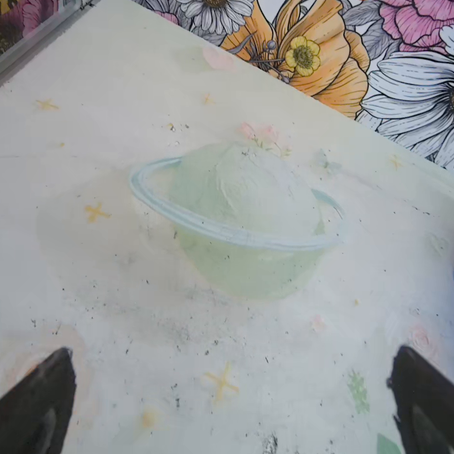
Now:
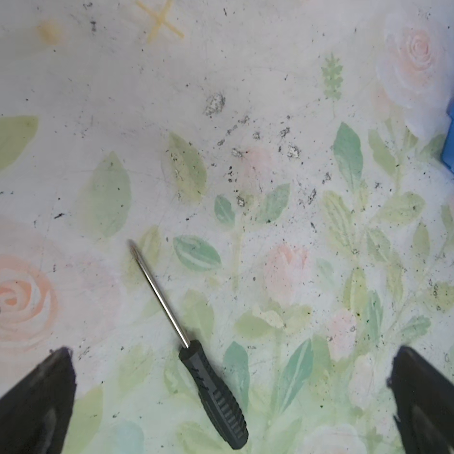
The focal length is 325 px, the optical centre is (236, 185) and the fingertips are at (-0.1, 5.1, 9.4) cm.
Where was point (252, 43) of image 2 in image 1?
[289, 379]
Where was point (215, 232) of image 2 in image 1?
out of view
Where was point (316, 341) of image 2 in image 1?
out of view
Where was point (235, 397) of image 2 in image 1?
out of view
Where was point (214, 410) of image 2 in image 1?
out of view
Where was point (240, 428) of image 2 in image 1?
out of view
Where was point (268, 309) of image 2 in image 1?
out of view
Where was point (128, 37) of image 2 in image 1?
[201, 404]
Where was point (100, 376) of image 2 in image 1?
out of view
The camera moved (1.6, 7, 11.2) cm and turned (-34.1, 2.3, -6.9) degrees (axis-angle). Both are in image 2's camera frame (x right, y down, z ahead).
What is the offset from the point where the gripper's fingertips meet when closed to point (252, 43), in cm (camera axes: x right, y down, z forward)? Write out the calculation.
Same point in image 1: (289, 379)
Lens distortion: small, but non-square pixels can throw off triangulation
Depth ≈ 23.3 cm
Right of the camera ≈ 1.1 cm
Down from the camera ≈ -9.5 cm
From the fingertips = (right, down, depth) - fingertips = (1.1, -9.5, 23.3) - (-0.1, 5.1, 9.4) = (1.2, -14.6, 13.9) cm
Is that point where the fingertips would close? no
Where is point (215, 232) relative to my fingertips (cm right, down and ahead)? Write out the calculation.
Same point in image 1: out of view, so can't triangulate
Depth ≈ 22.3 cm
Right of the camera ≈ -1.4 cm
Down from the camera ≈ 3.0 cm
From the fingertips = (right, down, depth) - fingertips = (-1.4, 3.0, 22.3) - (-0.1, 5.1, 9.4) = (-1.3, -2.1, 12.9) cm
Is that point where the fingertips would close? no
